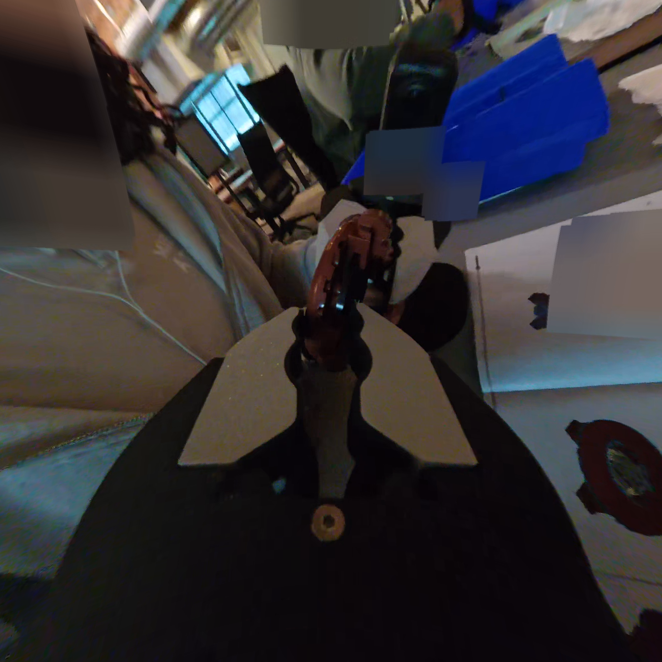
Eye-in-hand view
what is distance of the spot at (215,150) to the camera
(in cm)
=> The spot at (215,150) sits about 197.9 centimetres away.
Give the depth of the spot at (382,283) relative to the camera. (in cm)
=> 16.2 centimetres or so.
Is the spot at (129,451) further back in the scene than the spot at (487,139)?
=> no
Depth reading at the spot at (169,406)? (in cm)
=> Estimated at 7.6 centimetres.
